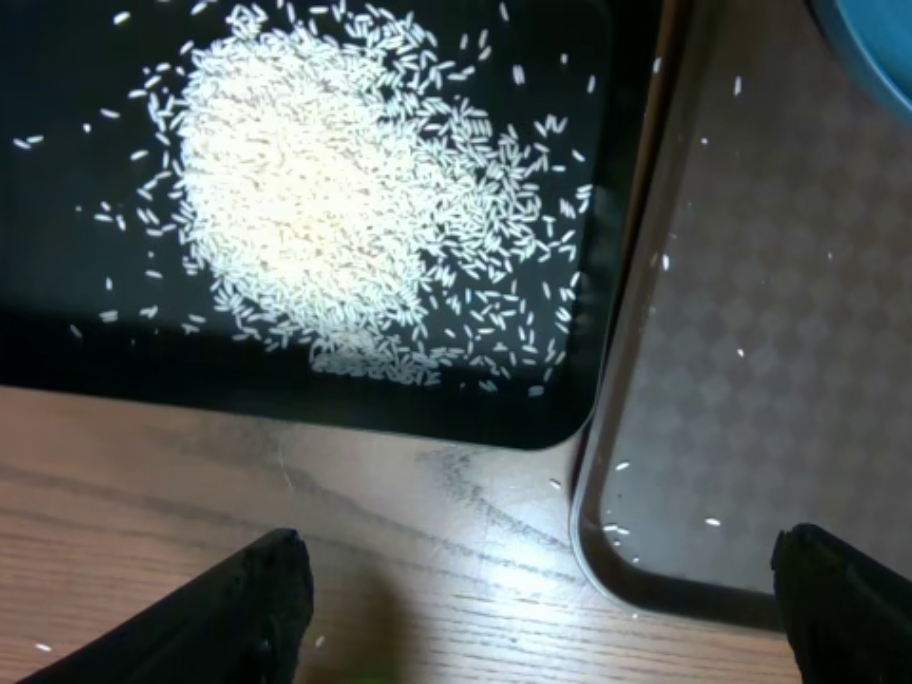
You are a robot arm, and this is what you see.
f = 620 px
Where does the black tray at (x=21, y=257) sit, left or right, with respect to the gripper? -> Left
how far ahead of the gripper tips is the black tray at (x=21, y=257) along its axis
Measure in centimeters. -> 16.9 cm
